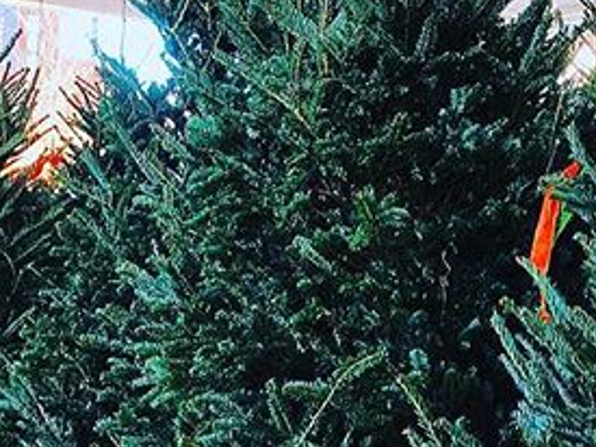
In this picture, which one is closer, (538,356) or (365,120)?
(538,356)

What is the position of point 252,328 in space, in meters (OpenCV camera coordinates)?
(-0.08, 0.19, 2.31)

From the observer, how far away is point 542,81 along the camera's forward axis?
8.23 ft

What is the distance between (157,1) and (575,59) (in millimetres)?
1057

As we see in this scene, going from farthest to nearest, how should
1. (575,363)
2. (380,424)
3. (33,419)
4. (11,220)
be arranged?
(11,220), (33,419), (380,424), (575,363)

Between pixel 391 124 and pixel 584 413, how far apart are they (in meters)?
0.76

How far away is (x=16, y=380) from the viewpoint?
312cm

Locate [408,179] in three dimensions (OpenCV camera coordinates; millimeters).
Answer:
(202, -81, 2340)

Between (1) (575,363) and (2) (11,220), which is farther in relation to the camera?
(2) (11,220)

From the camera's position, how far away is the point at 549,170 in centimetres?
238

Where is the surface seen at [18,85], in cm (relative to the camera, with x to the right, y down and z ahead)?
(-90, -44, 419)

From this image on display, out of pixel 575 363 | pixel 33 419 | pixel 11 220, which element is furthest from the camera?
pixel 11 220

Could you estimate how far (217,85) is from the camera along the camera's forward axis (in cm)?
264

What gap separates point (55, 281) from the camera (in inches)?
145

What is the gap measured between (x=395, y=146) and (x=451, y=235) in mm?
191

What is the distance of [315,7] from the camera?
2338 mm

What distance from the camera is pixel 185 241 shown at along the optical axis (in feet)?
8.10

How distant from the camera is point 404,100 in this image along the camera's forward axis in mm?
2363

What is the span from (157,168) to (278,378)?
0.57 meters

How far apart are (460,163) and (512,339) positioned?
0.63 metres

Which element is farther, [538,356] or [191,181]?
[191,181]

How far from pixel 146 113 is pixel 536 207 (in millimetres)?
1301

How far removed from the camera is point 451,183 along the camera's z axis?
7.79 feet
